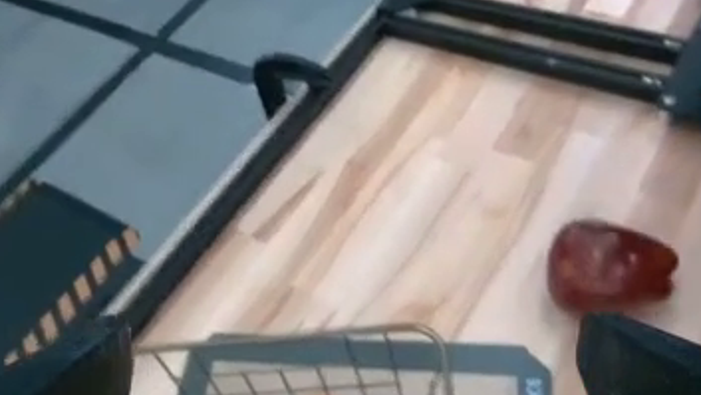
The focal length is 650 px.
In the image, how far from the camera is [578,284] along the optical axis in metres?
0.47

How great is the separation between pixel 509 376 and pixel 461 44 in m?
0.37

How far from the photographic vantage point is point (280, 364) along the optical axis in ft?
1.72

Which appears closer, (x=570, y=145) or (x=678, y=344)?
(x=678, y=344)

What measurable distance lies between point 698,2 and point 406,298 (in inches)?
17.89

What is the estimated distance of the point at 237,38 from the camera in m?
2.29

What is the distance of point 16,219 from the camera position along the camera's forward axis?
71.56 inches

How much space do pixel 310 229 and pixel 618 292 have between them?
0.27m

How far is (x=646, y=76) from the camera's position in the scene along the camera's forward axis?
2.062 feet

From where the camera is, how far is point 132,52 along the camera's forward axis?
2342 mm

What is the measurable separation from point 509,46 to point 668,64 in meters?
0.15

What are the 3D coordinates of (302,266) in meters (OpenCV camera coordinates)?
(-0.044, 0.063, 0.580)

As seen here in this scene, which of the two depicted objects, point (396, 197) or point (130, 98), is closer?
point (396, 197)

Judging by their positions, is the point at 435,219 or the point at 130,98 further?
the point at 130,98

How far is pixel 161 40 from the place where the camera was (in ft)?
7.73

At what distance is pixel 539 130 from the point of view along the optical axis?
25.04 inches

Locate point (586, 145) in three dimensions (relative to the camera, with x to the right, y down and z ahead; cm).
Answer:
(21.6, -4.7, 61.4)

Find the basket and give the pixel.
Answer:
(420, 388)
